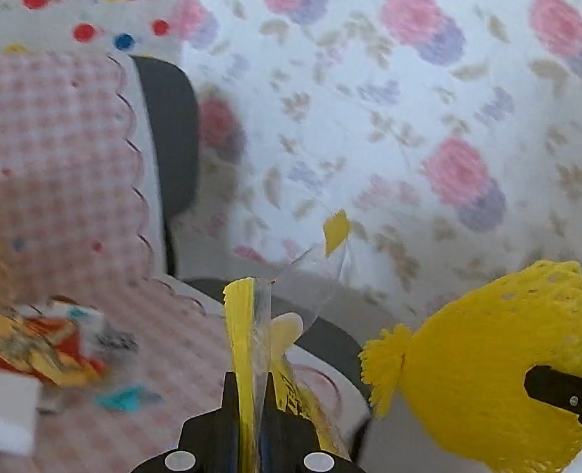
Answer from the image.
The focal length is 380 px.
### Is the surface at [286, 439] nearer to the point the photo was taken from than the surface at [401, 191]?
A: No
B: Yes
B

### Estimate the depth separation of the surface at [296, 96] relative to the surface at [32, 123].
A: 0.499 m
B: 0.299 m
B

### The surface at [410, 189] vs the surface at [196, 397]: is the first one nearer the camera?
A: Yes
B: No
B

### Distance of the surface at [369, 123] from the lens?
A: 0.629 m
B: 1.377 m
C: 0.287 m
A

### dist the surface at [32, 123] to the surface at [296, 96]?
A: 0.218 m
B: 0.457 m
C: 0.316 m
B

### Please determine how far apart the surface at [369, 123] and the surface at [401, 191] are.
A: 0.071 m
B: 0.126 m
B

